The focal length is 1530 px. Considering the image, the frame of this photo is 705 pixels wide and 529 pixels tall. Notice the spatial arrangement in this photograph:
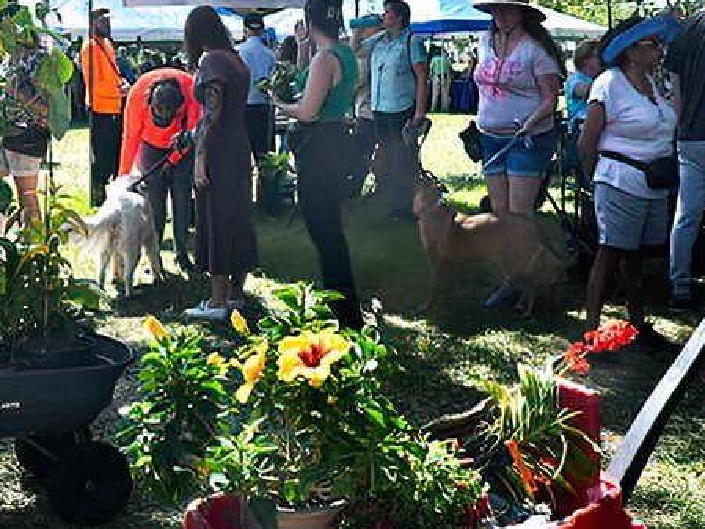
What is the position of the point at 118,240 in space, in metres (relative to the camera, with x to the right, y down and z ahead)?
(-1.31, -0.13, 8.49)

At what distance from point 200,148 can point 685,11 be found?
4.79 meters

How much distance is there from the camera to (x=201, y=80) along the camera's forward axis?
24.1ft

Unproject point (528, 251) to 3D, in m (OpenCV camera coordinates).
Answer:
(0.88, -0.06, 8.01)

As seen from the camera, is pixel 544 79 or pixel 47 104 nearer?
pixel 47 104

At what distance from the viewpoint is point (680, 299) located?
8.39 meters

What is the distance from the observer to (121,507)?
4.80m

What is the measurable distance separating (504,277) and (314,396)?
18.1ft

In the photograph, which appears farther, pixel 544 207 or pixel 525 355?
pixel 544 207

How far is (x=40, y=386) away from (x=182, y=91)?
171 inches

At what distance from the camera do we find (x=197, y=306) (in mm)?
8462

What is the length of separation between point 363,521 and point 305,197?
4.56m

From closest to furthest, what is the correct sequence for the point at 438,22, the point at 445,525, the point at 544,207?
1. the point at 445,525
2. the point at 544,207
3. the point at 438,22

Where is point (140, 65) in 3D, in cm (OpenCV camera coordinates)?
(-286, -269, 2043)

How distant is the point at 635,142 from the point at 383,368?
14.5 ft

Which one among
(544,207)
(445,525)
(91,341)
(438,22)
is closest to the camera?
(445,525)

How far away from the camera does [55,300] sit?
4668mm

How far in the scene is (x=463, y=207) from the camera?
12.8m

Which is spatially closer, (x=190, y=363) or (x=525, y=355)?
(x=190, y=363)

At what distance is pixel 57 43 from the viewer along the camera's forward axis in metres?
4.80

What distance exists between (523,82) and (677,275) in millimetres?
1737

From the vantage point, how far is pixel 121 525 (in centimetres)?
479

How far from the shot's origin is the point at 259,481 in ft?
10.6
